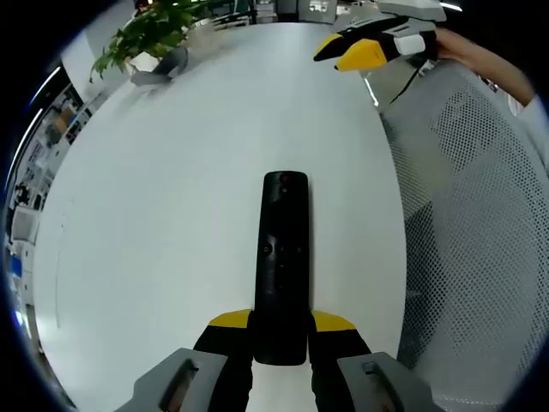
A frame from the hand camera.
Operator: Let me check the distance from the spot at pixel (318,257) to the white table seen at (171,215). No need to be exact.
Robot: About 6in.
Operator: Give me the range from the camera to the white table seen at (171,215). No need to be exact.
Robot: 6in or so.
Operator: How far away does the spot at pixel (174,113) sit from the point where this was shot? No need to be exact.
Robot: About 9in.
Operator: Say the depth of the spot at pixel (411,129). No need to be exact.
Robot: Depth: 6in.
